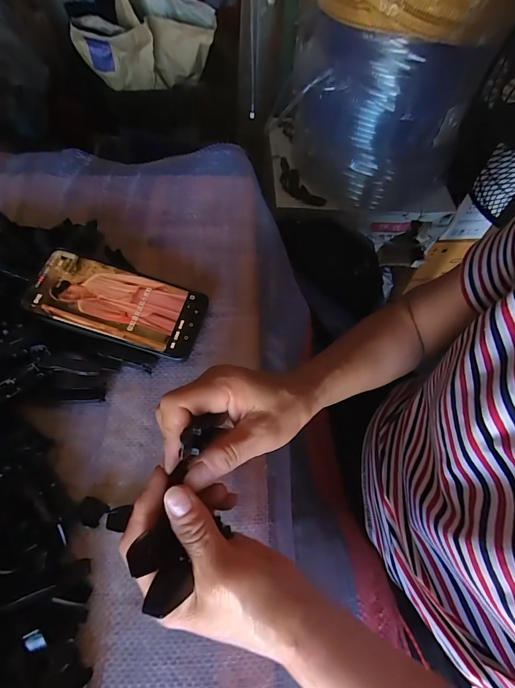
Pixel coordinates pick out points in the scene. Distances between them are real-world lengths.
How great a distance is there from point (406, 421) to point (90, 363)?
31.6 centimetres

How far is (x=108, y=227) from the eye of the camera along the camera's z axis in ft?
1.346

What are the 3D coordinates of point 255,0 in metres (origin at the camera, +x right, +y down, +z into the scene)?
(-0.003, -0.766, 0.797)

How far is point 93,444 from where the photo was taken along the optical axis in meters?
0.300

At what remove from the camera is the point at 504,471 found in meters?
0.201

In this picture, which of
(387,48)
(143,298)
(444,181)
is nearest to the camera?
(143,298)

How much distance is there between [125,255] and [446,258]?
97.1 cm

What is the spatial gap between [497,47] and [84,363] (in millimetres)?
795

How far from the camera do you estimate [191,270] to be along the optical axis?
1.276ft

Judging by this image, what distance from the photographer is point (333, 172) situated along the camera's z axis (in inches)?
30.23

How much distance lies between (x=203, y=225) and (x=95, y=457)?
28.7 centimetres

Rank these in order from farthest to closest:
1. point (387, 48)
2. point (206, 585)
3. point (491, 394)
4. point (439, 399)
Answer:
point (387, 48) → point (439, 399) → point (491, 394) → point (206, 585)

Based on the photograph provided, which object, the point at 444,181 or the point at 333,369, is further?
the point at 444,181

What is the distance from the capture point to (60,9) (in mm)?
1076

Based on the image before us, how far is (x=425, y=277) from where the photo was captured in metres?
1.080

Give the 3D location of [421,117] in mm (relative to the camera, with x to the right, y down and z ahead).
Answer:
(310, -424, 653)

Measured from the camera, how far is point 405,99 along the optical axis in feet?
2.064

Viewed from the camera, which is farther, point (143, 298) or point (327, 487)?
point (327, 487)

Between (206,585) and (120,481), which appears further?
(120,481)

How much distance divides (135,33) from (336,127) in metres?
0.507

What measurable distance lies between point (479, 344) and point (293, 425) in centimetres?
14.1

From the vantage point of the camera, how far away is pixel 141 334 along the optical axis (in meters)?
0.329

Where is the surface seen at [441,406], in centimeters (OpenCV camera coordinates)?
(14.3, 4.9, 25.8)
